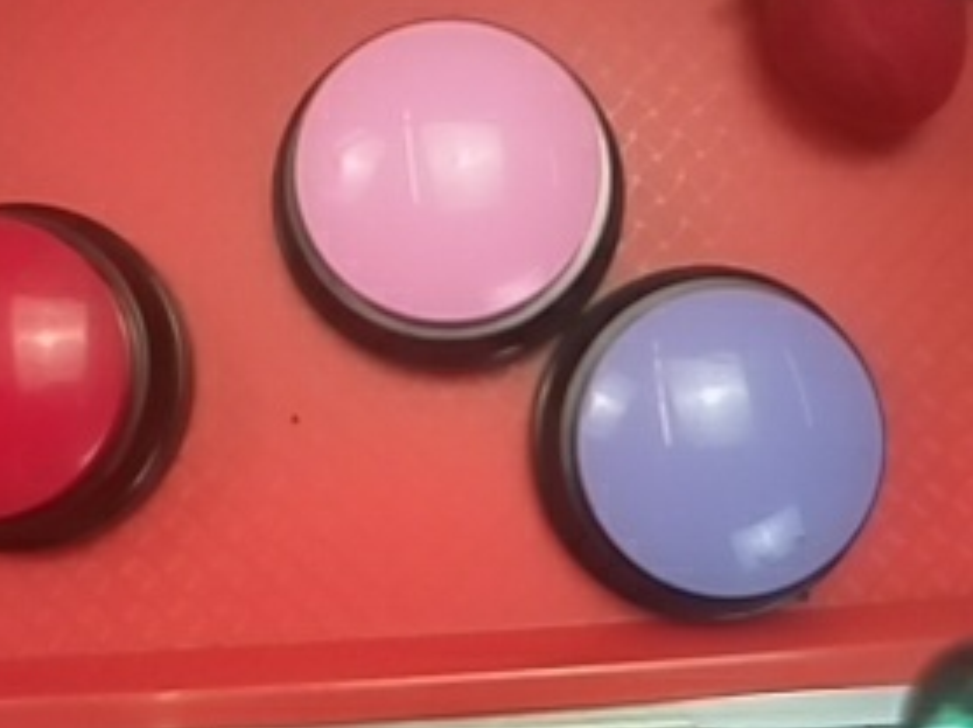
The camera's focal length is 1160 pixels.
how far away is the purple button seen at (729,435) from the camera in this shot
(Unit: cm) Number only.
26.2
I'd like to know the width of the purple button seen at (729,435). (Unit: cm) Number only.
8.2
